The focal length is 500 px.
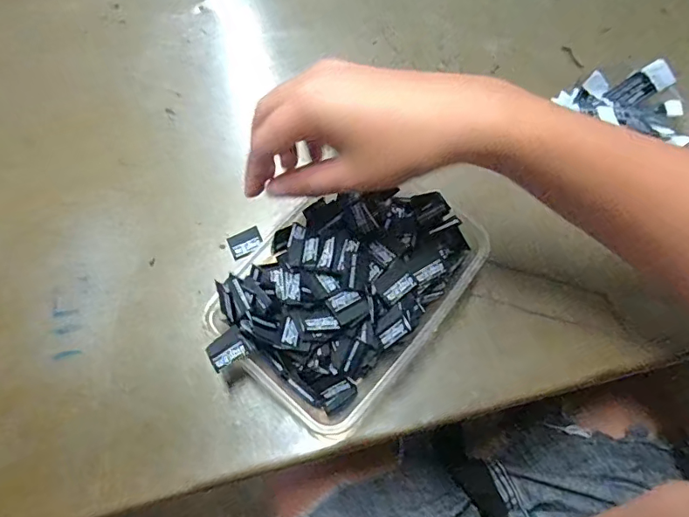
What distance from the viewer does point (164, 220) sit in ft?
1.235

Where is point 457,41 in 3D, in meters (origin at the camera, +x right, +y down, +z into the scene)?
(0.100, -0.193, 0.441)

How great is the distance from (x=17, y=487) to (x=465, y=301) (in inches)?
12.31

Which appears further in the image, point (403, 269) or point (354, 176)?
point (403, 269)

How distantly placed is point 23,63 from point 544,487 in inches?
23.37

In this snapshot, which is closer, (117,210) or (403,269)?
(403,269)

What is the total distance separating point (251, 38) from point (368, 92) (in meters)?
0.245

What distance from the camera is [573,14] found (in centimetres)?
45.3

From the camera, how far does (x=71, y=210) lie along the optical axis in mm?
380

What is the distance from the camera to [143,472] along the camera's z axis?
1.002ft

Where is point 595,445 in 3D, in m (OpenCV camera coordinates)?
(0.240, 0.179, 0.475)

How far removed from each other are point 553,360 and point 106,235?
0.333m

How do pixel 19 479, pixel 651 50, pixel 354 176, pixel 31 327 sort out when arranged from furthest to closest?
pixel 651 50 → pixel 31 327 → pixel 19 479 → pixel 354 176

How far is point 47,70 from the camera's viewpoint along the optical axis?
0.424 meters

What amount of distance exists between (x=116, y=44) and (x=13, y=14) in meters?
0.101

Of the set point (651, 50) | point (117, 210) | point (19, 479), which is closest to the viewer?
point (19, 479)

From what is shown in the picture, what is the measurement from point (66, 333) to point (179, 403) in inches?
3.81

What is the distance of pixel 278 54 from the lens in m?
0.430

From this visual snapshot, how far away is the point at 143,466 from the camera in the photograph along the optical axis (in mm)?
306

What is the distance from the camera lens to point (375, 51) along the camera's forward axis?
0.436 metres

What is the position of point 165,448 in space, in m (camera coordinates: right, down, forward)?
(-0.112, 0.119, 0.311)

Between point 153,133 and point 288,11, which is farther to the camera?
point 288,11

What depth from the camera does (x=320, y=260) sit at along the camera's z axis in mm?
309
